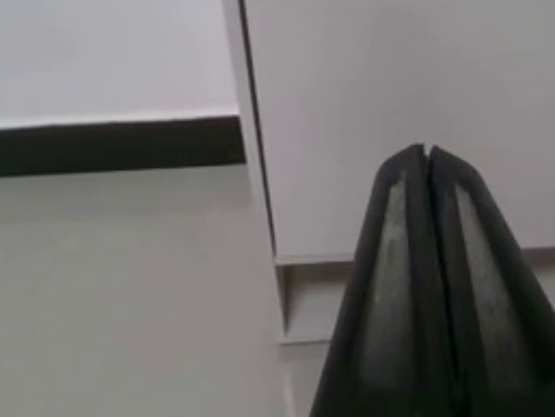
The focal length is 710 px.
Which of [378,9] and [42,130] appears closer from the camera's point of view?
[378,9]

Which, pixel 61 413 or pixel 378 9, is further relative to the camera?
pixel 61 413

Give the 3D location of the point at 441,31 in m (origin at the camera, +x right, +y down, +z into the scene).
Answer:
(0.098, -0.106, 0.414)

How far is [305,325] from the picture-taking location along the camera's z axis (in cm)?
68.4

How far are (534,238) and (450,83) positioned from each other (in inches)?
7.46

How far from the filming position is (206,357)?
2.301ft

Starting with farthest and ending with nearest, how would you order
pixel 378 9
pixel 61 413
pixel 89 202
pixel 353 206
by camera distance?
pixel 89 202 → pixel 61 413 → pixel 353 206 → pixel 378 9

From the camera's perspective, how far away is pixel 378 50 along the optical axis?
1.389 feet

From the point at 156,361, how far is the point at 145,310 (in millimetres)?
60

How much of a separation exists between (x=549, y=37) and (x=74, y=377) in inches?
20.67

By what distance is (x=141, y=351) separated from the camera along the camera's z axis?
2.332ft

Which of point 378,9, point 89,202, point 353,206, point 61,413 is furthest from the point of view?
point 89,202

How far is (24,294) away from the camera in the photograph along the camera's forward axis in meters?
0.763

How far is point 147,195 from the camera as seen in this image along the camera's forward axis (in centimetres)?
83.4

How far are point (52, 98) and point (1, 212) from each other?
0.478ft

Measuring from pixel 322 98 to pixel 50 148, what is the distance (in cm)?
47.2

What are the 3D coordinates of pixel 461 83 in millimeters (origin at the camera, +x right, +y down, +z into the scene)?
(118, -80, 442)

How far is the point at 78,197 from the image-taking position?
0.840 m

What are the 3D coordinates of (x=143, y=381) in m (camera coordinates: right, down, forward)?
(-0.123, 0.162, 0.691)

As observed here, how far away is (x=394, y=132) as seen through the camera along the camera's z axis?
473 mm

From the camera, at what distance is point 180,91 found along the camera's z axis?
786 millimetres

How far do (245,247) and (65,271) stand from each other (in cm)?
18.7

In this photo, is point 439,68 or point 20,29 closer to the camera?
point 439,68
